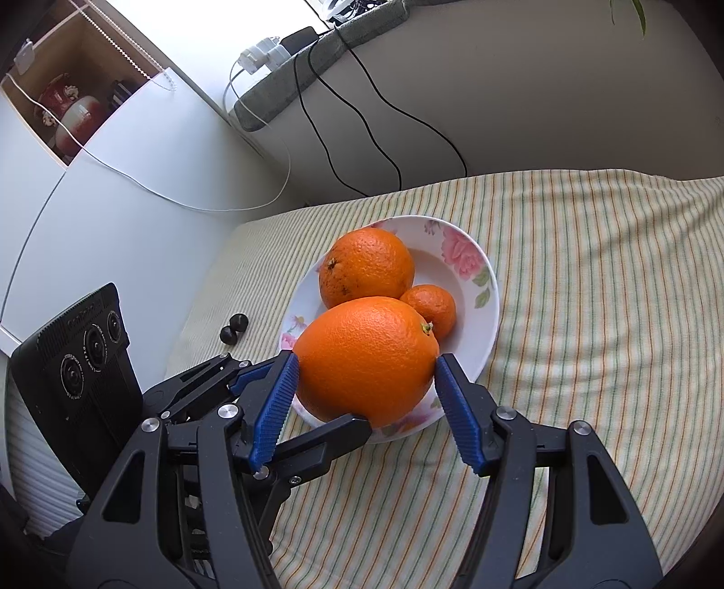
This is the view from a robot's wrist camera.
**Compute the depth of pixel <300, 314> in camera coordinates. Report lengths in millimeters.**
248 mm

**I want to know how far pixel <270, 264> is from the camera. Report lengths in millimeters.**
378 mm

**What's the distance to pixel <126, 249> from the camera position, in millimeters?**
374 mm

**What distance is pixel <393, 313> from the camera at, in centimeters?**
11.5 cm

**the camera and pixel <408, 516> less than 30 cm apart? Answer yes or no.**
yes

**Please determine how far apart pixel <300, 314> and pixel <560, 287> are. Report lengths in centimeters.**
21.5 cm

